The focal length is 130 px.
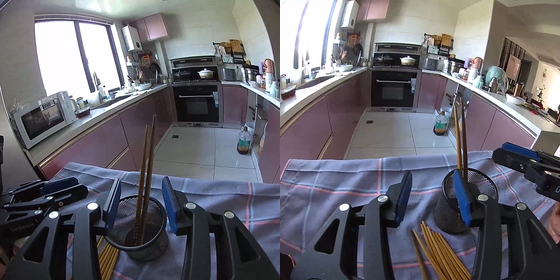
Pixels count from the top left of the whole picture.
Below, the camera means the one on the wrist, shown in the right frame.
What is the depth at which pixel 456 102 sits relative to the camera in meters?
1.661

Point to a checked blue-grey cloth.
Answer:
[334, 185]

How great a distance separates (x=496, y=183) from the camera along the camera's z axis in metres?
0.294

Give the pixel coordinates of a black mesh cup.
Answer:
[449, 214]

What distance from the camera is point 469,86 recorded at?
1.226m

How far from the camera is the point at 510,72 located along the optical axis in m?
2.738

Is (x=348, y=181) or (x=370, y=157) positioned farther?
(x=370, y=157)

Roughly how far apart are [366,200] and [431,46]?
2.776m

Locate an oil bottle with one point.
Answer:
(440, 126)

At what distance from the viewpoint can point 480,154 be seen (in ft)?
1.228

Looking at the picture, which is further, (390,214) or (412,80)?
(412,80)

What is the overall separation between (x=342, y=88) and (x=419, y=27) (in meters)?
2.071

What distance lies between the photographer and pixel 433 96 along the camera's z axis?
228.9cm

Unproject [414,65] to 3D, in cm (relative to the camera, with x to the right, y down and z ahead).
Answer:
(-12.5, -133.2, 213.4)

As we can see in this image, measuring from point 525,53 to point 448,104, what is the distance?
3.565 m

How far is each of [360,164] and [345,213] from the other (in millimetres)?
252

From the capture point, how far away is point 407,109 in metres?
2.371

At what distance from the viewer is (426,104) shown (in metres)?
2.371

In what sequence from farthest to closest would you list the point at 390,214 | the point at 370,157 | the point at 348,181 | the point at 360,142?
the point at 360,142
the point at 370,157
the point at 348,181
the point at 390,214

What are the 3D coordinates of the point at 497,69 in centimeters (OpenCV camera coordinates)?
(93.3, -87.1, 125.7)

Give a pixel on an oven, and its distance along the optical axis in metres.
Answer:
(394,90), 2.128 metres
